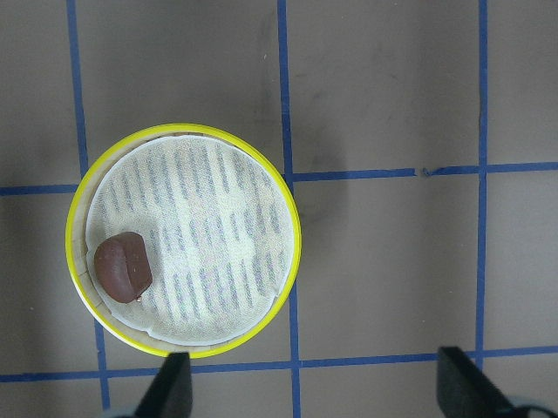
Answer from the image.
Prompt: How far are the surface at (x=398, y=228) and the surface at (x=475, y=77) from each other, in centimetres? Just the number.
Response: 20

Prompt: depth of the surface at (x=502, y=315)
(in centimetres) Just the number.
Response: 52

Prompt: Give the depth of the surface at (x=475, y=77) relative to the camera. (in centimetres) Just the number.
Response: 48

